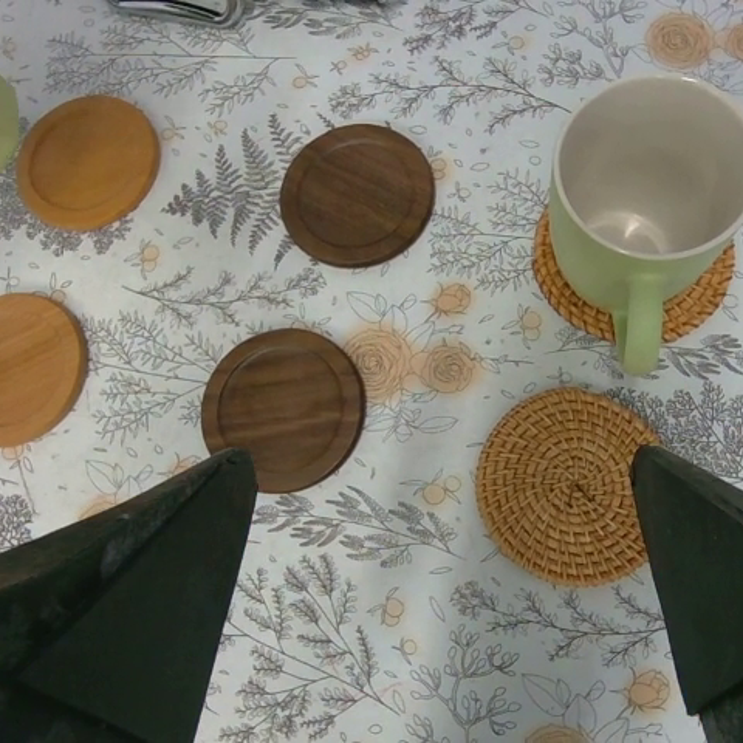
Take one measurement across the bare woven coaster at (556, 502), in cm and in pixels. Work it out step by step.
Physical size ≈ 9.7 cm
Edges: (555, 582), (573, 389)
Size in pixels = √((573 - 555)² + (582 - 389)²) = 194 px
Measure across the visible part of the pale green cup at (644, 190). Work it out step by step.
Physical size ≈ 10.1 cm
Edges: (580, 294), (710, 85)
Size in pixels = √((710 - 580)² + (294 - 85)²) = 246 px
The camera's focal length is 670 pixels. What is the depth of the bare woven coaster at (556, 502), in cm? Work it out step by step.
Distance = focal length × physical size / size in pixels = 670 × 9.7 / 194 = 33.5 cm
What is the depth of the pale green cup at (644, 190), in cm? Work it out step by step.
Distance = focal length × physical size / size in pixels = 670 × 10.1 / 246 = 27.5 cm
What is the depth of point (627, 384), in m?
0.353
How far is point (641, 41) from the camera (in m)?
0.399
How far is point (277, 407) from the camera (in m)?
0.361
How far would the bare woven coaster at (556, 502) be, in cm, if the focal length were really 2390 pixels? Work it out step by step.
Distance = focal length × physical size / size in pixels = 2390 × 9.7 / 194 = 119.5 cm
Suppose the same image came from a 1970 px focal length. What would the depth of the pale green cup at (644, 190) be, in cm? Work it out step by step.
Distance = focal length × physical size / size in pixels = 1970 × 10.1 / 246 = 80.9 cm
